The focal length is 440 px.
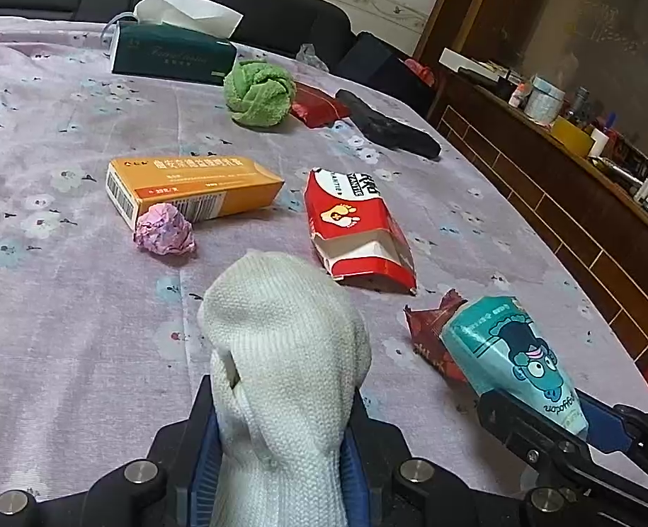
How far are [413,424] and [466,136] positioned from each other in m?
1.155

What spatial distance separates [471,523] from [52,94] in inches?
17.03

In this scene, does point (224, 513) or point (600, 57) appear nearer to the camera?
point (224, 513)

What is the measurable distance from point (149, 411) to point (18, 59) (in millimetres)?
436

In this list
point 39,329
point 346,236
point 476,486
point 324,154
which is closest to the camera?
point 39,329

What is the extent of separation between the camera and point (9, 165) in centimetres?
22.5

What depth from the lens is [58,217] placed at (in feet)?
0.678

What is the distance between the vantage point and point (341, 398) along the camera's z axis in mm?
96

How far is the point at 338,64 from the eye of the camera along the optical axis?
1.405 metres

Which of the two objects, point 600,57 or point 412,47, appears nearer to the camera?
point 600,57

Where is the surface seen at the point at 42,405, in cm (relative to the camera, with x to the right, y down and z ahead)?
(-10.0, 5.1, 12.7)

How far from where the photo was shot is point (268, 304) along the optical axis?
10.1 centimetres

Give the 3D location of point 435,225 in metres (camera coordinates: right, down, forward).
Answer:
(0.102, -0.035, 0.387)

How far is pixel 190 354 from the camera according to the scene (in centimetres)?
17.7

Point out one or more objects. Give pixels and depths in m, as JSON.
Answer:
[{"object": "pink crumpled paper ball", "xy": [163, 228], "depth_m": 0.202}, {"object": "white knit glove", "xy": [282, 370], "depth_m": 0.094}, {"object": "green cloth ball", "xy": [258, 92], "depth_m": 0.392}, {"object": "orange box", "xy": [197, 186], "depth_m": 0.240}, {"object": "green tissue box", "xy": [172, 52], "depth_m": 0.432}, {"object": "torn red-and-white packet", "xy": [353, 228], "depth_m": 0.271}]

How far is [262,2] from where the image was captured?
1.340 m

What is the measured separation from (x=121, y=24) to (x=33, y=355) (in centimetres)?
43.2

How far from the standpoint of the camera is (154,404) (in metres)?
0.150
